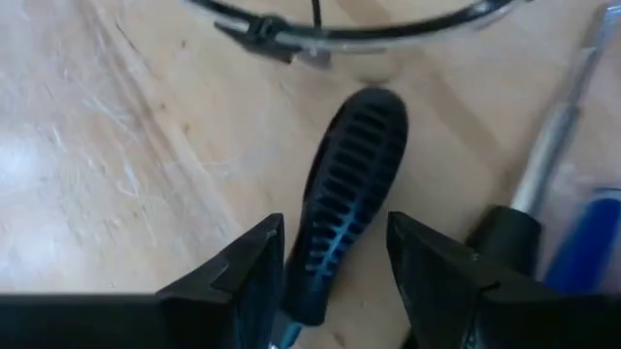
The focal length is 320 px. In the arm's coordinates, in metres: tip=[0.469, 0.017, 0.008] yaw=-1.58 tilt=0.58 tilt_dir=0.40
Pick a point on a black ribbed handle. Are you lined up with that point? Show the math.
Black ribbed handle: at (345, 198)
Spot straight below the gripper: (339, 225)
Gap right in the picture ≈ 0.004 m
Gap up in the picture ≈ 0.009 m
Picture right, in the arm's axes = (cos(yaw), sin(yaw)) = (cos(-1.58), sin(-1.58)) = (-0.009, -1.000)
Picture up, in the arm's axes = (-sin(yaw), cos(yaw)) = (1.000, -0.009)
Move = gap right × picture right + gap up × picture up = 0.004 × (-0.009, -1.000) + 0.009 × (1.000, -0.009) = (0.009, -0.004) m
Target = tip + move = (0.469, 0.017) + (0.009, -0.004) = (0.478, 0.013) m
Length of the move = √(0.009² + (-0.004)²) = 0.010 m
Lined up (within 0.02 m)? 0.010 < 0.02, so yes
